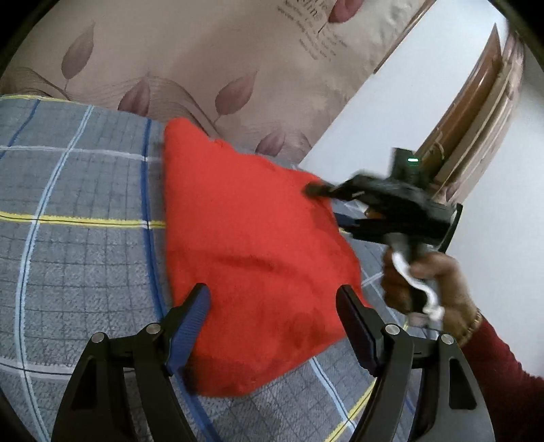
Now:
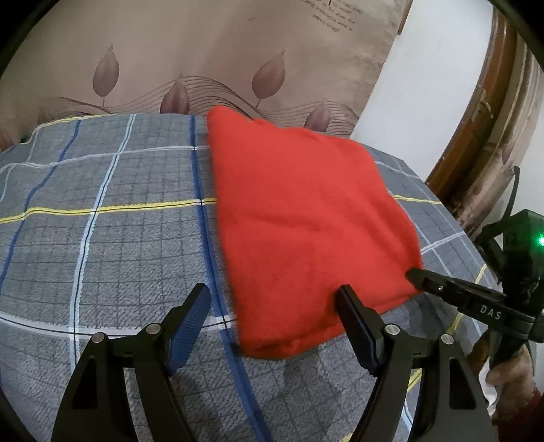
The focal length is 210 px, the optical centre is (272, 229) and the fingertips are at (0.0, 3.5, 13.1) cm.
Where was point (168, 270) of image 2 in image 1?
[114, 301]
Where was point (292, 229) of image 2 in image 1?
[244, 268]
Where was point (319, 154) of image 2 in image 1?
[274, 188]
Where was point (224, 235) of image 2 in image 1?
[174, 266]
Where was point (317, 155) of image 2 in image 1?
[272, 189]
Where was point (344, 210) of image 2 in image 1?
[299, 254]
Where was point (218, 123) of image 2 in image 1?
[178, 137]
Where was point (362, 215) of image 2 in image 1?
[314, 260]
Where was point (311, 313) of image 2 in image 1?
[264, 353]
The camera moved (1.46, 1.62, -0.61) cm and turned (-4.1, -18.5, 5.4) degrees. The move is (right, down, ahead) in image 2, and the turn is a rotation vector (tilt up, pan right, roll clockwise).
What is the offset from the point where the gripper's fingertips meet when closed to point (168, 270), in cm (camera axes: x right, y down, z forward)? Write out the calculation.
Match in image 1: (114, 301)
Lens distortion: too large to triangulate
Depth by eye ≈ 12.9 cm
Right of the camera ≈ -7.1 cm
Down from the camera ≈ 2.8 cm
Offset = (right, down, depth) - fingertips = (-7.1, 2.8, 12.9) - (0.0, 3.5, 13.1) = (-7.1, -0.7, -0.2) cm
Would the fingertips close on that exact spot? no
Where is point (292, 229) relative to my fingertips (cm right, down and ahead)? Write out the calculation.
Match in image 1: (244, 268)
Lens distortion: small
Without the rotation = (244, 268) rotated by (4.1, 18.5, -5.4) degrees = (315, 252)
Shift in x = 315 - 292 = 23 px
Pixels from centre = 315 - 272 = 43 px
Depth = (focal length * move right - pixels from centre * move ahead) / shift = (210 * 1.46 - 43 * (-0.61)) / 23 = (306.6 - (-26.23)) / 23 = 332.83 / 23 = 14.5 cm
Right of the camera = (x - centre x) * depth / focal length = (292 - 272) * 14.5 / 210 = 1.4 cm
Down from the camera = (y - centre y) * depth / focal length = (229 - 229) * 14.5 / 210 = 0.0 cm
Offset = (right, down, depth) - fingertips = (1.4, 0.0, 14.5) - (0.0, 3.5, 13.1) = (1.4, -3.5, 1.4) cm
Would the fingertips close on that exact spot? no
